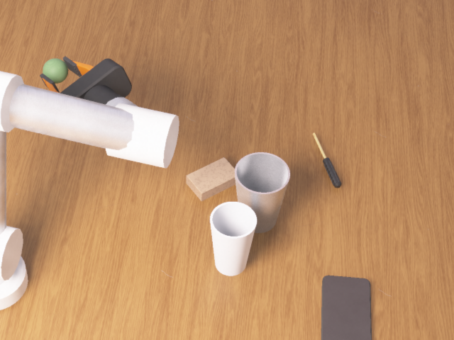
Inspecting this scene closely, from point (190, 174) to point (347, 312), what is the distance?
1.153 ft

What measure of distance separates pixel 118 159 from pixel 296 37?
0.45 meters

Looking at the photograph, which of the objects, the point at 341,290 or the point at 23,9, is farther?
the point at 23,9

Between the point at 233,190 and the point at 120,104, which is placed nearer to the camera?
the point at 120,104

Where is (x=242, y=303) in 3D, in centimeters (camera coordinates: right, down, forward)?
(2.3, 20.2, 148.2)

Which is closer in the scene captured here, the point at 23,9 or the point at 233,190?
the point at 233,190

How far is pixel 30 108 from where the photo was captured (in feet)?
4.24

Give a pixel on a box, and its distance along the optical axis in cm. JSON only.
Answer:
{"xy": [211, 179], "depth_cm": 161.4}

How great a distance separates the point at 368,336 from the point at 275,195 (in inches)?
9.88

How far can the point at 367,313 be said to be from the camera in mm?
1468

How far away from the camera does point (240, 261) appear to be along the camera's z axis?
1485 millimetres

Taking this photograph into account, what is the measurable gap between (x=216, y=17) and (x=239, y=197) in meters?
0.52

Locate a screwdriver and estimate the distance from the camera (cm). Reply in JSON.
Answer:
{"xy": [329, 166], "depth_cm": 165.3}

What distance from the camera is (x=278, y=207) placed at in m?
1.53

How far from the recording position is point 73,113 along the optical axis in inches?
51.83

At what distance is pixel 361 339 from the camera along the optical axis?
4.717 ft

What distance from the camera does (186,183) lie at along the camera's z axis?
1.63 m

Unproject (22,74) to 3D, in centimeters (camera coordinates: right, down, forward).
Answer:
(-37.4, -17.5, 179.4)

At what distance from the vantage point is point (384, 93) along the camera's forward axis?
70.58 inches
